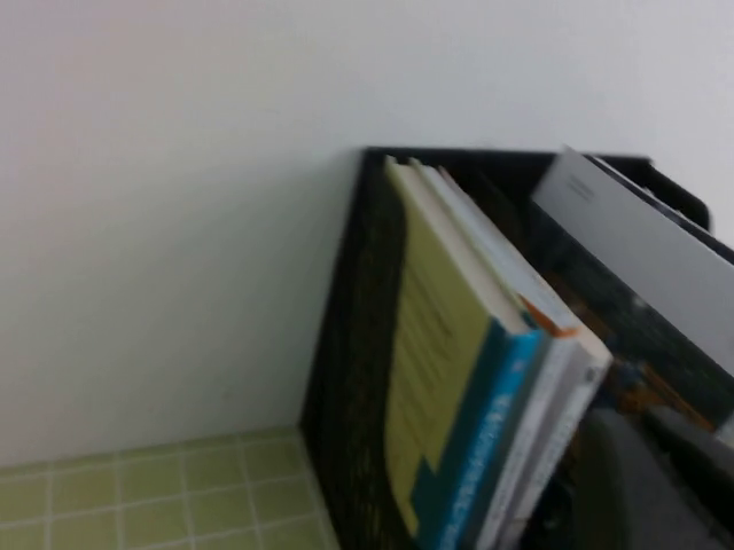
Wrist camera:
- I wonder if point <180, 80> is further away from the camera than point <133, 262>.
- No
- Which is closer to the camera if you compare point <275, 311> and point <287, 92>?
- Point <287, 92>
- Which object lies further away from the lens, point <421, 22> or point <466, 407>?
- Point <421, 22>
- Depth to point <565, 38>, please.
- 46.7 centimetres
